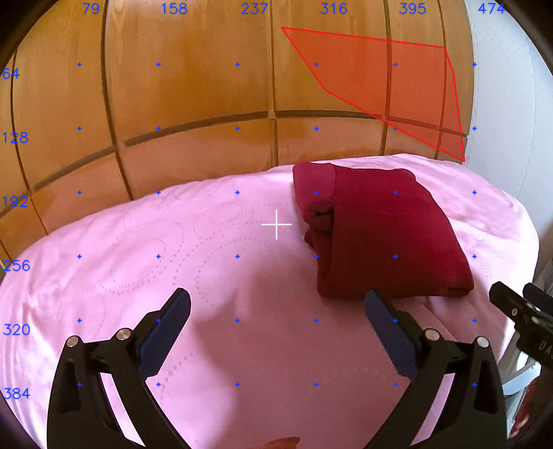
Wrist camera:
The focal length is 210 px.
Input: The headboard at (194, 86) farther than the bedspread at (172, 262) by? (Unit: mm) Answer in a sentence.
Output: The extra depth of the headboard at (194, 86) over the bedspread at (172, 262) is 94 millimeters.
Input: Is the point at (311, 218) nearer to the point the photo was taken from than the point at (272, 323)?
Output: no
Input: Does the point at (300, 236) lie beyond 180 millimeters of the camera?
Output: yes
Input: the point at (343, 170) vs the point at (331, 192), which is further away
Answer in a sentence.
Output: Measured from the camera, the farther of the point at (343, 170) and the point at (331, 192) is the point at (343, 170).
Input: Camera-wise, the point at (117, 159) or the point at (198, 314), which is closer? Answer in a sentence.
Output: In the depth comparison of the point at (117, 159) and the point at (198, 314), the closer one is the point at (198, 314).
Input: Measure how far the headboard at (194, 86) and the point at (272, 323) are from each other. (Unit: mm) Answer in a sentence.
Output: The estimated distance from the point at (272, 323) to the headboard at (194, 86) is 460 millimeters.
